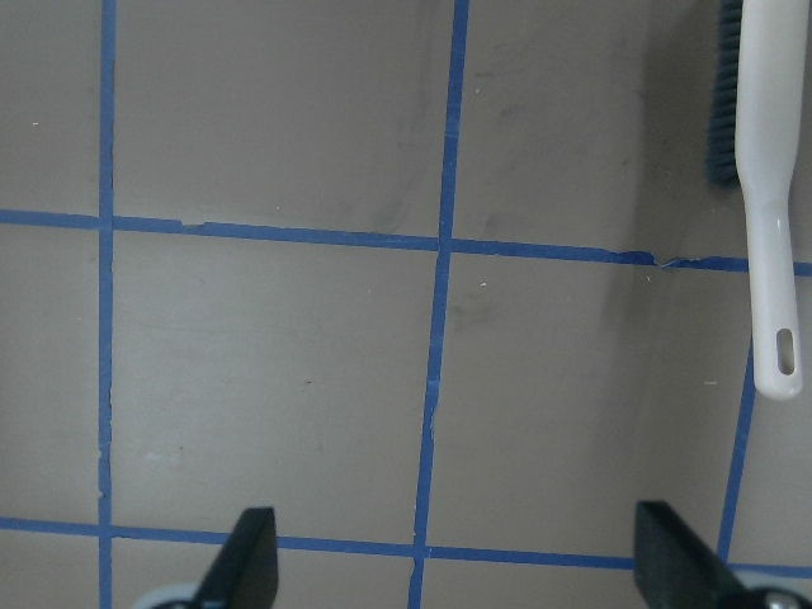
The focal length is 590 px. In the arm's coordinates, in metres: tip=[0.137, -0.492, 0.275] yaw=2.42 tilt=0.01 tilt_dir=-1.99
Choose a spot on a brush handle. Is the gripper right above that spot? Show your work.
Brush handle: pixel (774, 24)
Where the gripper would land: (427, 352)
Gap right in the image ≈ 0.212 m
Gap up in the image ≈ 0.208 m
Image right, in the arm's axes = (cos(yaw), sin(yaw)) = (cos(2.42), sin(2.42)) = (-0.751, 0.661)
Image up, in the arm's axes = (-sin(yaw), cos(yaw)) = (-0.661, -0.751)
Move = gap right × image right + gap up × image up = 0.212 × (-0.751, 0.661) + 0.208 × (-0.661, -0.751) = (-0.297, -0.016) m
Goal = tip + move = (0.137, -0.492) + (-0.297, -0.016) = (-0.160, -0.508) m
Length of the move = √((-0.297)² + (-0.016)²) = 0.297 m
Lined up (within 0.02 m)? 0.297 ≥ 0.02, so no
